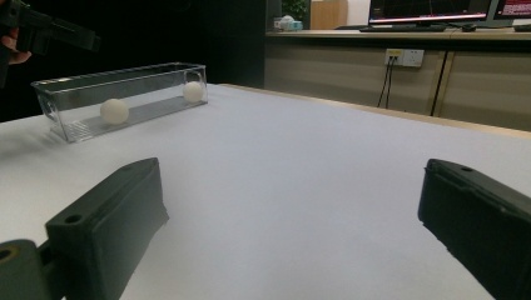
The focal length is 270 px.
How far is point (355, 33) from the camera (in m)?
1.435
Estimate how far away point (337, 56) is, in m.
1.563
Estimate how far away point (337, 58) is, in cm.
156.5
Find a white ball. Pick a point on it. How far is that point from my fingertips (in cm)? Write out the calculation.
Where the fingertips would meet: pixel (286, 170), depth: about 11.2 cm
White ball: pixel (113, 109), depth: about 39.9 cm
Ahead = object depth - fingertip depth = 39.9 - 11.2 = 28.7 cm
Right of the fingertips: about -23.2 cm
Down from the fingertips: about -6.9 cm
Straight-line distance = sqrt(ahead^2 + right^2 + down^2) = sqrt(28.7^2 + (-23.2)^2 + (-6.9)^2) = 37.5 cm
